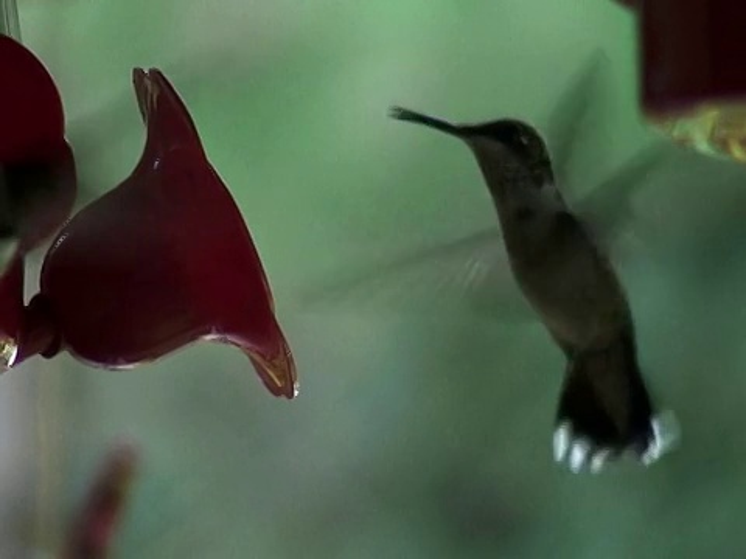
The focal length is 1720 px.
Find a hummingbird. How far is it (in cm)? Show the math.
Location: (568, 297)
Edges: (490, 123), (642, 461)
Size in the image = √((642 − 490)² + (461 − 123)²) = 371 px
Physical size ≈ 7.2 cm
Distance = focal length × physical size ÷ size in the image = 1720 × 7.2 ÷ 371 = 33.4 cm
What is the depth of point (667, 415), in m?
0.341
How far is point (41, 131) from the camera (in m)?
0.228
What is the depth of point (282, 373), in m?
0.240
